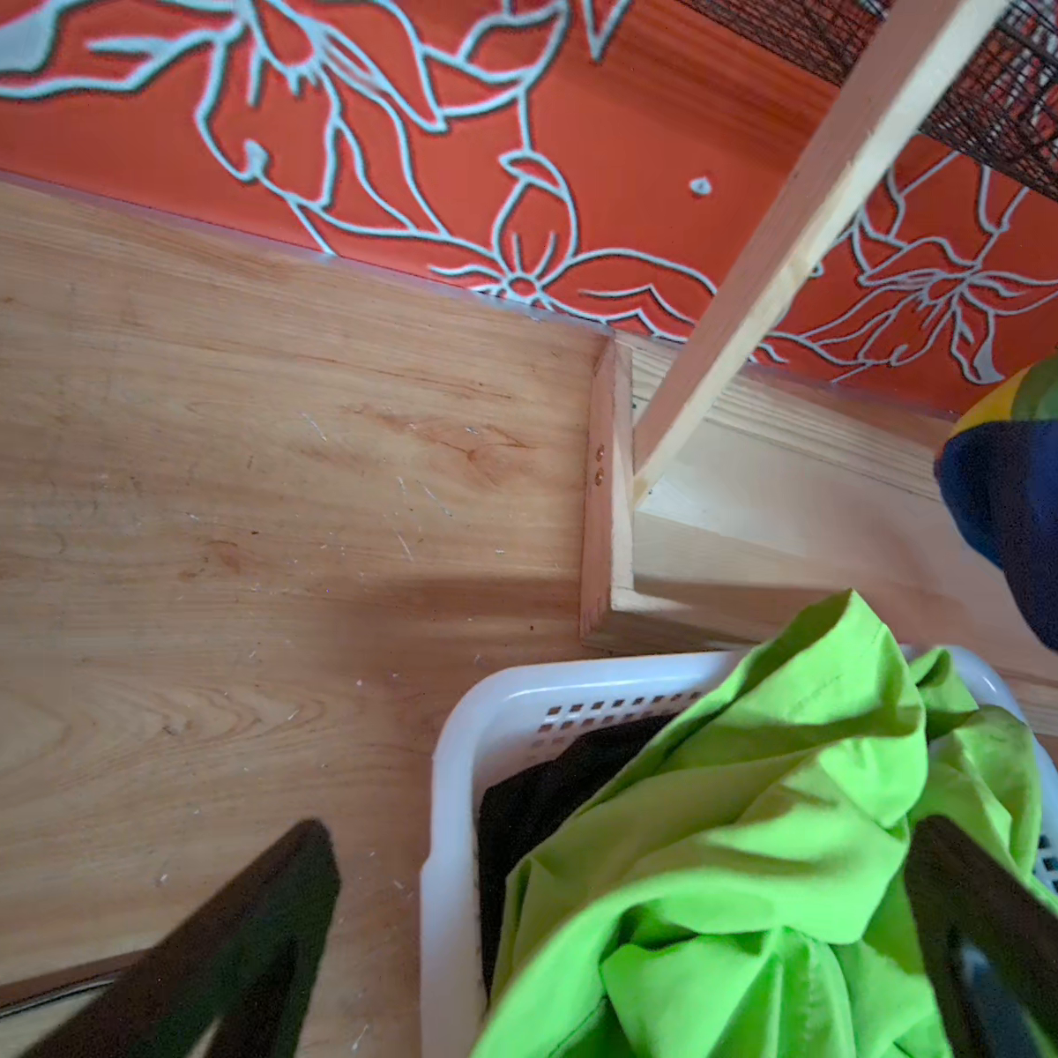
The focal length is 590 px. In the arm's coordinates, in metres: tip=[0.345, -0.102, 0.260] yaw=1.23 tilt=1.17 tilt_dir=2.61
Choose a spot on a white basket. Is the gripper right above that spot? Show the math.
White basket: at (533, 707)
Spot straight below the gripper: (451, 926)
Error right in the picture ≈ 0.024 m
Error up in the picture ≈ 0.073 m
Picture right, in the arm's axes = (cos(yaw), sin(yaw)) = (cos(1.23), sin(1.23)) = (0.334, 0.942)
Picture up, in the arm's axes = (-sin(yaw), cos(yaw)) = (-0.942, 0.334)
Move = error right * picture right + error up * picture up = 0.024 * (0.334, 0.942) + 0.073 * (-0.942, 0.334) = (-0.061, 0.047) m
Goal = tip + move = (0.345, -0.102) + (-0.061, 0.047) = (0.284, -0.055) m
Distance to move = sqrt((-0.061)^2 + 0.047^2) = 0.077 m
Lined up (within 0.02 m)? 0.077 >= 0.02, so no
